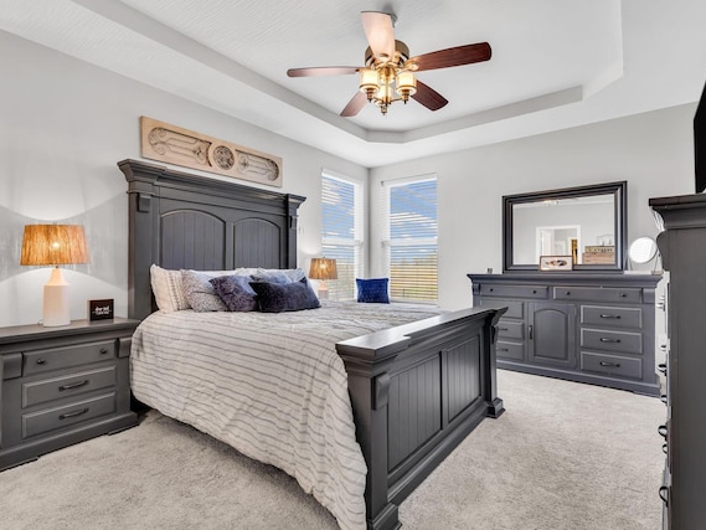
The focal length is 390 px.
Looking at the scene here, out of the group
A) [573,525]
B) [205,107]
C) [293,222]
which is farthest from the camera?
[293,222]

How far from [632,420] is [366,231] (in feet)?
12.7

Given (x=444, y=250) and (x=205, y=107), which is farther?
(x=444, y=250)

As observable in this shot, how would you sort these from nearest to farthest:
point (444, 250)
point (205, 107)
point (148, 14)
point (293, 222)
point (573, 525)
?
point (573, 525)
point (148, 14)
point (205, 107)
point (293, 222)
point (444, 250)

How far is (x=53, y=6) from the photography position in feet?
7.38

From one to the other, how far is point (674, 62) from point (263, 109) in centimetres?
335

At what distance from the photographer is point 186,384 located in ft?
7.68

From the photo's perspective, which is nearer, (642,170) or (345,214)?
(642,170)

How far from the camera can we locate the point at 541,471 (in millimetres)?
2055

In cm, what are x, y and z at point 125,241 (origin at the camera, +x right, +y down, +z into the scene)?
(-177, -18, 304)

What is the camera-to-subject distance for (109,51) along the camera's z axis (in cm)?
272

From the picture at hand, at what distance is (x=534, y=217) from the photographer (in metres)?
4.36

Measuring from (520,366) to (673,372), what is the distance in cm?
307

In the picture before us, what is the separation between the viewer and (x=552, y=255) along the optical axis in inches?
164

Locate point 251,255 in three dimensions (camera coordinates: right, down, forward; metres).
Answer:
(-1.02, -0.10, 3.88)

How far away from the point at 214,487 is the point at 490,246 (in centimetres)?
388

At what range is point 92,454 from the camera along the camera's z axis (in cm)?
226

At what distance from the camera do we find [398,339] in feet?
5.47

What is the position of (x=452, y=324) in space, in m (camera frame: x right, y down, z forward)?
(0.57, 0.34, 2.23)

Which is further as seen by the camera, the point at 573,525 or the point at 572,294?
the point at 572,294

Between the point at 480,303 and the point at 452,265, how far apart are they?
0.83m

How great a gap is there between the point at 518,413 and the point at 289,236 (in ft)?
9.05

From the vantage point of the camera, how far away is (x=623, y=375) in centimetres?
347
